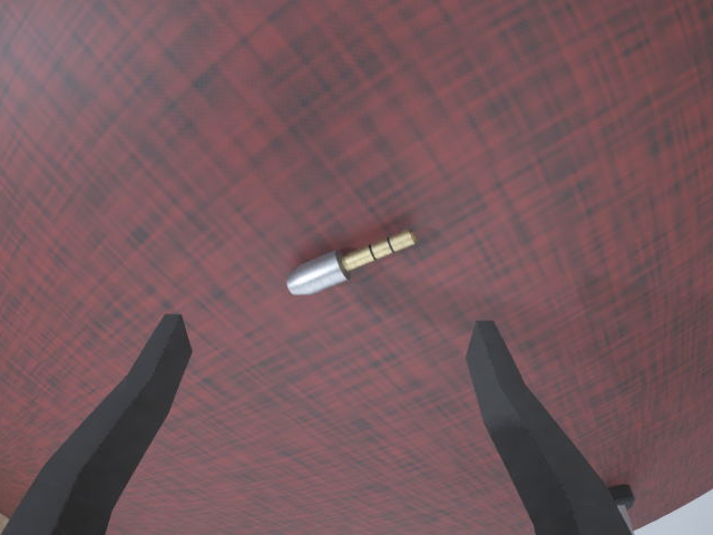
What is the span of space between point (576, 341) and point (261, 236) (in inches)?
6.70

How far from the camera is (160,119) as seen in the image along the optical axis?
129 mm

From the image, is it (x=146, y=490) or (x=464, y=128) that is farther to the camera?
(x=146, y=490)

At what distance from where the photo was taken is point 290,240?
0.159 metres

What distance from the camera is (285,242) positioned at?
160 millimetres

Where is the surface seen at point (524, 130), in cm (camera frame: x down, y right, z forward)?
(-4.9, 6.1, 13.3)

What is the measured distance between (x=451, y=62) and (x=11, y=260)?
0.761ft

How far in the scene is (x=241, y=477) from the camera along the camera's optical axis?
11.07 inches

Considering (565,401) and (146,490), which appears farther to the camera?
(146,490)

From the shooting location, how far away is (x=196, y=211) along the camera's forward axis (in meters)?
0.151

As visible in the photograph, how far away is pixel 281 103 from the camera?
5.05 inches

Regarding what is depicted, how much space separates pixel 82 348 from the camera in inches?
7.86

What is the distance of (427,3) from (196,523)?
0.490 m

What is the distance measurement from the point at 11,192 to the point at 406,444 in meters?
0.270

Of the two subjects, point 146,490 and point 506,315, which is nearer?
point 506,315

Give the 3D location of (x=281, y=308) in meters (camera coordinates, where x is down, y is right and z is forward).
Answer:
(0.018, -0.034, 0.179)

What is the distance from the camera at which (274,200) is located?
14.9 centimetres
